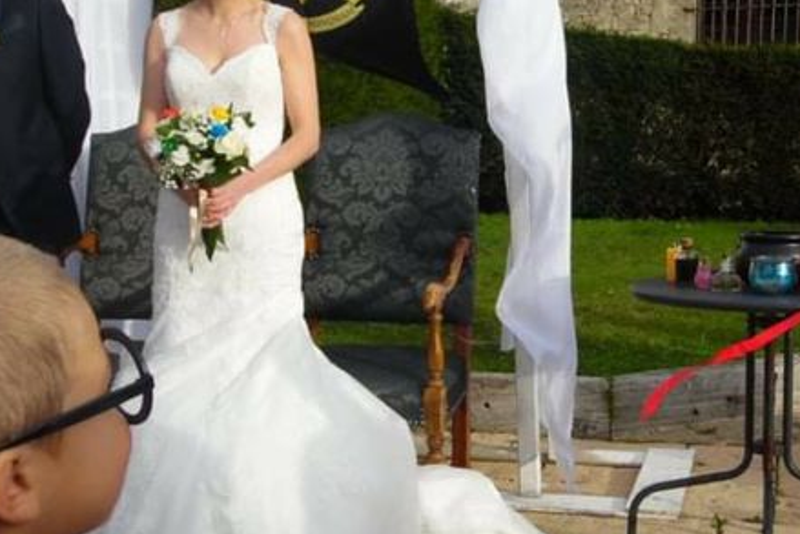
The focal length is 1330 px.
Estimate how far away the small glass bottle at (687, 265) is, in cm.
397.1
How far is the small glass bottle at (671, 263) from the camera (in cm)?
401.2
